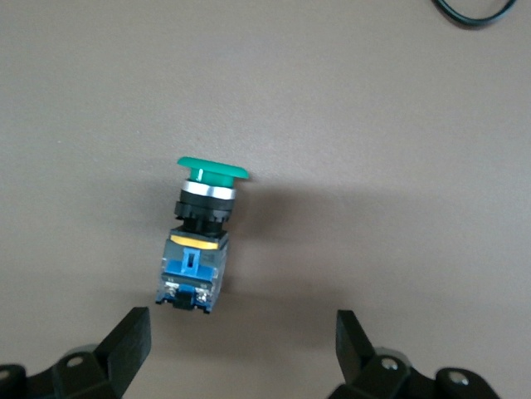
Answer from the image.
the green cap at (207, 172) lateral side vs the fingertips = Left.
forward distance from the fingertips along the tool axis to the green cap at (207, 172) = 0.9 centimeters.
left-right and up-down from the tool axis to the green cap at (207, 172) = Left by 2.0 centimeters, up by 7.4 centimeters.
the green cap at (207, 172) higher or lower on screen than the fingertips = Higher.
